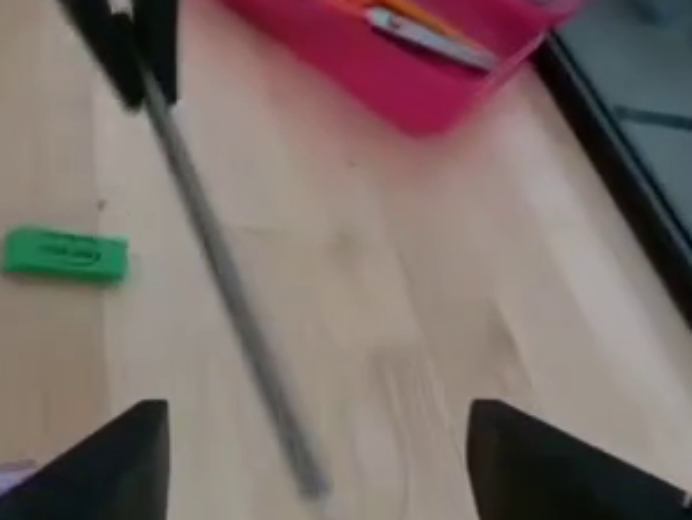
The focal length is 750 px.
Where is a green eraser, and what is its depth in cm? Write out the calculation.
Location: (63, 256)
Edges: (4, 248), (128, 264)
Size in the image = sqrt((128 - 4)^2 + (264 - 248)^2) = 125 px
Real size: about 4.9 cm
Depth = focal length * real size / size in the image = 750 * 4.9 / 125 = 29.4 cm
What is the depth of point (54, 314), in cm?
28.8
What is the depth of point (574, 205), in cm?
42.6
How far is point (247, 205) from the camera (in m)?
0.35
